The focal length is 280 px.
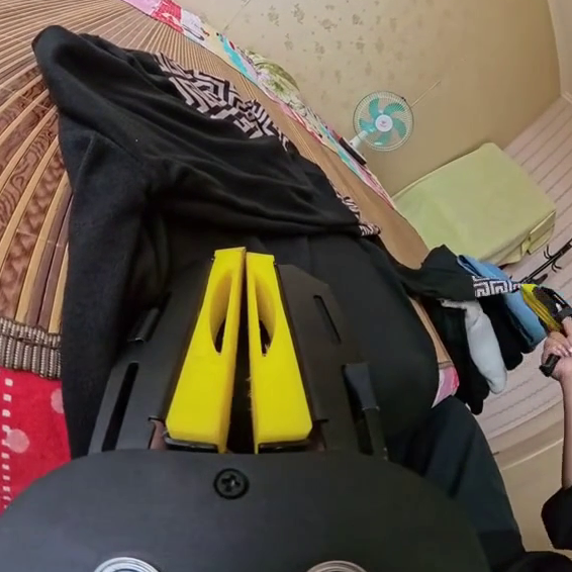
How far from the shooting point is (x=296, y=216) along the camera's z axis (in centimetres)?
26.0

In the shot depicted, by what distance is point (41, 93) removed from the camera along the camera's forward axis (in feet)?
0.366

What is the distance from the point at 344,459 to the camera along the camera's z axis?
0.055 meters

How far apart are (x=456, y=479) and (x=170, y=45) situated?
0.919 meters

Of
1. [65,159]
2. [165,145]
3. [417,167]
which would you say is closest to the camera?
[65,159]

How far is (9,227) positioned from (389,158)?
2.437 meters

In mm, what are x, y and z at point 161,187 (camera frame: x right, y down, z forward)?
(-65, -52, 134)

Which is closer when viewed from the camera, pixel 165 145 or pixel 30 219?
pixel 30 219

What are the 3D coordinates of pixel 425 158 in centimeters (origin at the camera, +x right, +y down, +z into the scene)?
(124.3, -106.4, 217.7)

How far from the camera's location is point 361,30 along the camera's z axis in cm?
121.8

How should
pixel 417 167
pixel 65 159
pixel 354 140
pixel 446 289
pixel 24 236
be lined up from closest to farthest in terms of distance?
pixel 24 236
pixel 65 159
pixel 446 289
pixel 354 140
pixel 417 167

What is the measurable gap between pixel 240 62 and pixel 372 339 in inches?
49.06

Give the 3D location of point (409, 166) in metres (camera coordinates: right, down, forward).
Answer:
(1.091, -0.995, 2.216)

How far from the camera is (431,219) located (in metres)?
2.280

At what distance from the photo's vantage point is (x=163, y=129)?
179 mm

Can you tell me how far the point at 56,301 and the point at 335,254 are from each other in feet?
0.856

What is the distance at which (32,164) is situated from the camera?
0.296 feet

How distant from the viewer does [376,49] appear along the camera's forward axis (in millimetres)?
1328

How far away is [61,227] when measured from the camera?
0.091m

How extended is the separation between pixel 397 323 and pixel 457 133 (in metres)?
2.532

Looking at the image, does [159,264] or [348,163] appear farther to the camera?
[348,163]

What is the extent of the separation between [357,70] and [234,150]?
1.751 m

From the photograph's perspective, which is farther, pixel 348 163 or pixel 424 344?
pixel 348 163
